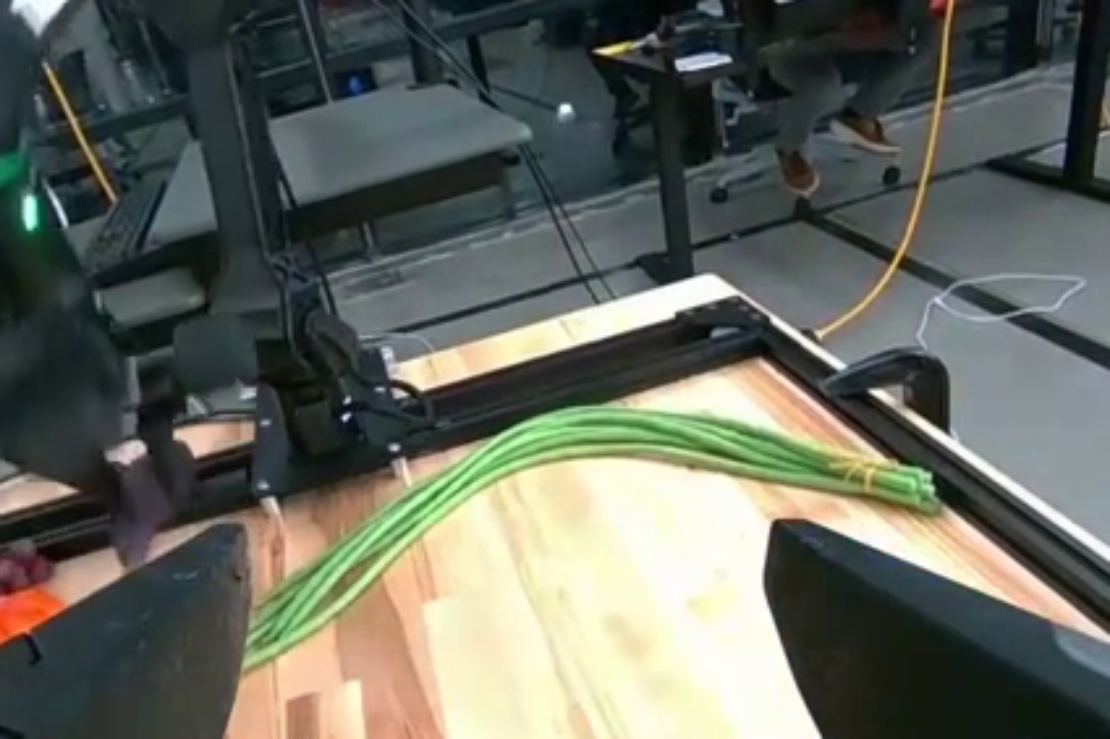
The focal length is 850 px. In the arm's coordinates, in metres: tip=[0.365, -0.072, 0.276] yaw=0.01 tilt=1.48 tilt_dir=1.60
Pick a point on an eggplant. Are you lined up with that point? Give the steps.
Eggplant: at (145, 504)
Going straight down, the gripper lands: below the image
Error right in the image ≈ -0.219 m
Error up in the image ≈ 0.324 m
Image right, in the arm's axes = (cos(yaw), sin(yaw)) = (cos(0.01), sin(0.01)) = (1.000, 0.010)
Image up, in the arm's axes = (-sin(yaw), cos(yaw)) = (-0.010, 1.000)
Move = error right · image right + error up · image up = -0.219 · (1.000, 0.010) + 0.324 · (-0.010, 1.000) = (-0.222, 0.322) m
Target = tip + move = (0.365, -0.072) + (-0.222, 0.322) = (0.143, 0.250) m
Length of the move = √((-0.222)² + 0.322²) = 0.391 m
Lined up (within 0.02 m)? 0.391 ≥ 0.02, so no
